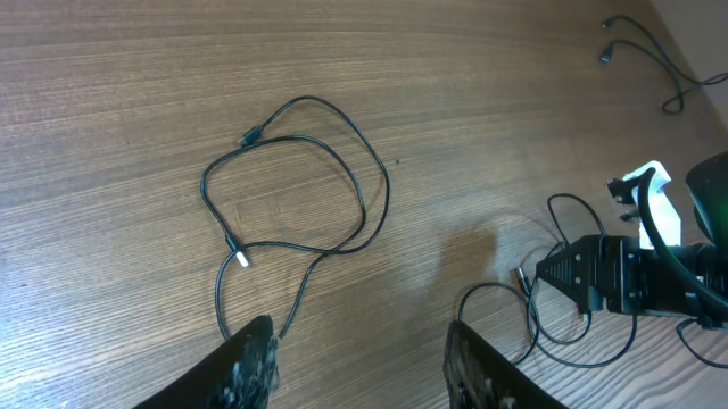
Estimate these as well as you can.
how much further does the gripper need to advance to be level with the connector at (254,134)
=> 28.2 cm.
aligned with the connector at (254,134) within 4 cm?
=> No.
